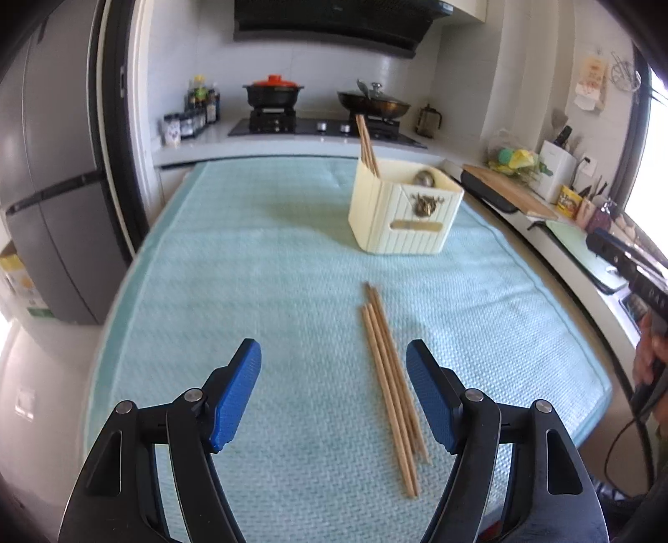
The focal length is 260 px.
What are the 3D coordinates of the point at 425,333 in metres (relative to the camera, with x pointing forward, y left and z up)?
(0.299, -0.116, -0.070)

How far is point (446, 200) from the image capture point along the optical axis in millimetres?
358

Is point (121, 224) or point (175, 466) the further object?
point (121, 224)

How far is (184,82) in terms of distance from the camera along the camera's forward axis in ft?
2.405

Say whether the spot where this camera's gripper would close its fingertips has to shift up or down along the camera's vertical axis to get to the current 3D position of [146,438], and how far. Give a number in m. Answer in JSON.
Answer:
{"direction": "down", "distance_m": 0.019}

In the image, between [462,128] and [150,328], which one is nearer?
[150,328]

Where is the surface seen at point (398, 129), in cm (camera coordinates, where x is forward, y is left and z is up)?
(94.7, -28.2, 62.7)

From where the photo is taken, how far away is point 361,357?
0.271 m

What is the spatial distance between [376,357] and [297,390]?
0.304 ft

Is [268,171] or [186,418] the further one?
[268,171]

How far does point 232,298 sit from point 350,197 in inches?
14.71

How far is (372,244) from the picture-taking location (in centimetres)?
40.0

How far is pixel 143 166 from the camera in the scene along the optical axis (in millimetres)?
578

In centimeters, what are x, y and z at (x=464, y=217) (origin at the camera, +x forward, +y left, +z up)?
(58.7, -34.0, 15.0)

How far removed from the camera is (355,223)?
17.10 inches

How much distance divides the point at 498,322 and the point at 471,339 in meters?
0.072

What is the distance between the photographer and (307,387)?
9.37 inches

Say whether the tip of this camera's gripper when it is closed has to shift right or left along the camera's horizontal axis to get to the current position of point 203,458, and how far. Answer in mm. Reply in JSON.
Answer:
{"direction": "left", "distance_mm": 33}

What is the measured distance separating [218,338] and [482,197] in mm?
783

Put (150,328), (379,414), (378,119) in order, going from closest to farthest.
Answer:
(379,414) → (150,328) → (378,119)

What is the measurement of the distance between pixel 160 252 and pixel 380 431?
40.1 centimetres

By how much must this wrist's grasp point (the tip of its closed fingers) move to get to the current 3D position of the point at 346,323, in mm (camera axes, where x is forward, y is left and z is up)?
(176, -17, -21)

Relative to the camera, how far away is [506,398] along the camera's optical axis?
0.774 feet

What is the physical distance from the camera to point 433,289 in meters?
0.365

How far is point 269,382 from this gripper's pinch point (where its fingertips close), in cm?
14.1

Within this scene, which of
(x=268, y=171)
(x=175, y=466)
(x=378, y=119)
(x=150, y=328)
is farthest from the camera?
(x=378, y=119)

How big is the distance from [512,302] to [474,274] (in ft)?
0.290
